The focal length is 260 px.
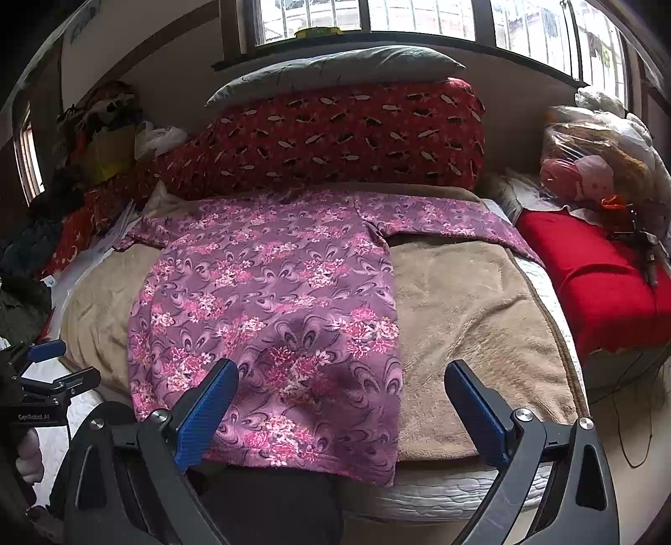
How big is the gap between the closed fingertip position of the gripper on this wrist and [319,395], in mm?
131

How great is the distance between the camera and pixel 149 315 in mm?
294

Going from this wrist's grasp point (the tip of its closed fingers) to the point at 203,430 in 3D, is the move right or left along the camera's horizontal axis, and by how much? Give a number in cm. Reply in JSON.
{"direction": "left", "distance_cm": 5.0}

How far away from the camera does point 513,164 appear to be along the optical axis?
2.254 feet

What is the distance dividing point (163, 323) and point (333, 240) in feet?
0.93

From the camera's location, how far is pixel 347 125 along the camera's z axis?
54.1 centimetres

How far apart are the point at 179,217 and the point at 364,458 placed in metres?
0.65

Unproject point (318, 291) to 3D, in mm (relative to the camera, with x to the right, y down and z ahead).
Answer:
(-27, 9, 320)

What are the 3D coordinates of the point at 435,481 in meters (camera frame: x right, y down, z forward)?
(0.090, 0.185, 0.177)

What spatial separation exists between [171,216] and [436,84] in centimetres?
76.2

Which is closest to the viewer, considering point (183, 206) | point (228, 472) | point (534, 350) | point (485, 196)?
point (228, 472)

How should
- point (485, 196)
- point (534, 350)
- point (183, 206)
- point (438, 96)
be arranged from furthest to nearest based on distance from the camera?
1. point (485, 196)
2. point (183, 206)
3. point (438, 96)
4. point (534, 350)

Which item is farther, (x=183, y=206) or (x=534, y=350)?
(x=183, y=206)

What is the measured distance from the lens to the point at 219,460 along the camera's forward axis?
0.607 ft

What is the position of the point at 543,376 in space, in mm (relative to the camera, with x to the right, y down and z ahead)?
(234, 106, 213)

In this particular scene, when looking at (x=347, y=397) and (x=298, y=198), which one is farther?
(x=298, y=198)

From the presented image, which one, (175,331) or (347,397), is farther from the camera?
(175,331)

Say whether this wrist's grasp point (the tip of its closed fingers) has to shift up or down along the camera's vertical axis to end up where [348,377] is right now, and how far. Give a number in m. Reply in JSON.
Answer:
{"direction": "down", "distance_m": 0.051}

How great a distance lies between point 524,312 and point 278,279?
1.107 feet

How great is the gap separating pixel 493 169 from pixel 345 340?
0.84 metres

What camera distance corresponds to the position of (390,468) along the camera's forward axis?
0.18 meters

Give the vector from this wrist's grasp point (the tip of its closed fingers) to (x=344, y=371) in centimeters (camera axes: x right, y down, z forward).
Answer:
(0.2, 4.6, 10.6)

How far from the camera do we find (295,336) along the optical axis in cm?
26.0

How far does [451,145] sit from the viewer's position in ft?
1.73

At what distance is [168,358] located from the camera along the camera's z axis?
249mm

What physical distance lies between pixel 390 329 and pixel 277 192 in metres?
0.43

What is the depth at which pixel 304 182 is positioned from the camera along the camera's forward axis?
655 mm
